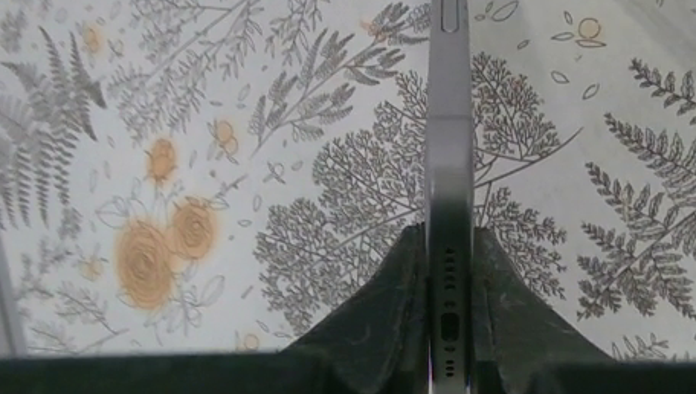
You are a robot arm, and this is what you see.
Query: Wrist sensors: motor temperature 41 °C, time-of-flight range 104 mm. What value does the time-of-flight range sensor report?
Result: 104 mm
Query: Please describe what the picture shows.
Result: A dark gripper holds a slim grey device, apparently a phone seen edge-on, in front of a pale surface decorated with fern-like leaves and orange flowers.
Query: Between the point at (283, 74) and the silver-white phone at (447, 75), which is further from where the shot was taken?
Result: The point at (283, 74)
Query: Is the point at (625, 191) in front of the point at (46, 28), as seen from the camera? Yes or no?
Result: Yes
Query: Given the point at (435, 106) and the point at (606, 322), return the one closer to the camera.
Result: The point at (435, 106)
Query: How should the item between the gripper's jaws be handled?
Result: Gently, with light, steady pressure
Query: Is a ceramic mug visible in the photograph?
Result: No, there is no ceramic mug in view.
